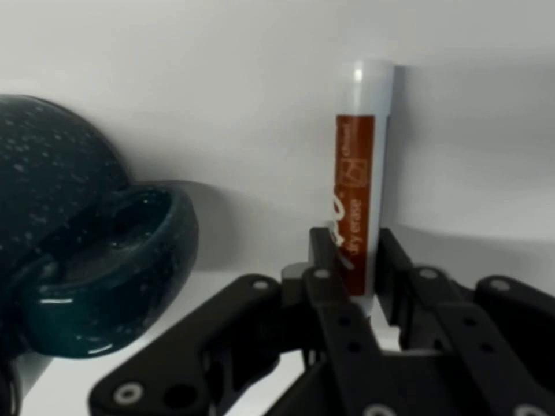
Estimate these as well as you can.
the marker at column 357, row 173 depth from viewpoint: 15.1 cm
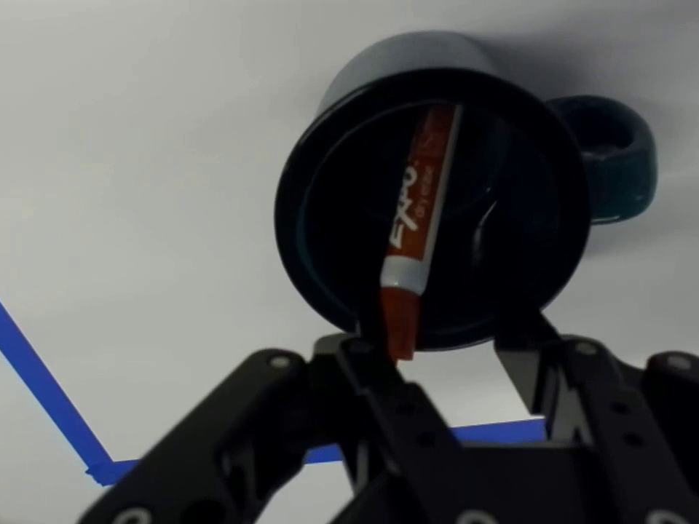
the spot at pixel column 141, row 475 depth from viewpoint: 8.5 cm
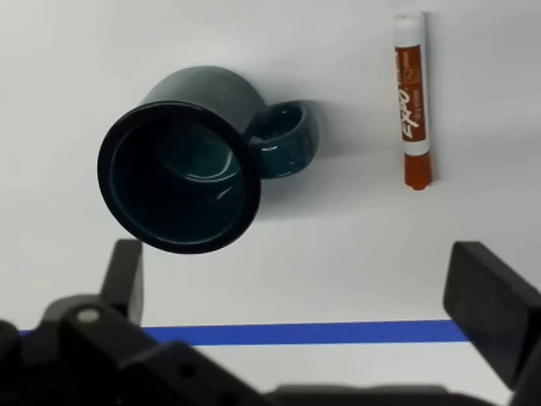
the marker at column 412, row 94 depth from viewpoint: 38.2 cm
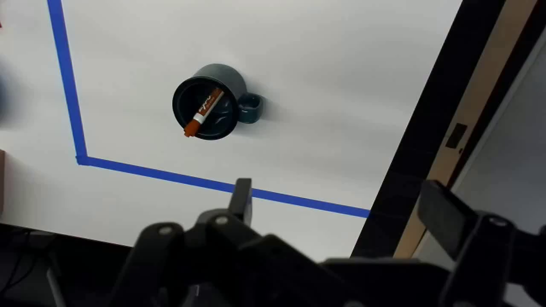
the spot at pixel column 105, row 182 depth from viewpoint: 69.7 cm
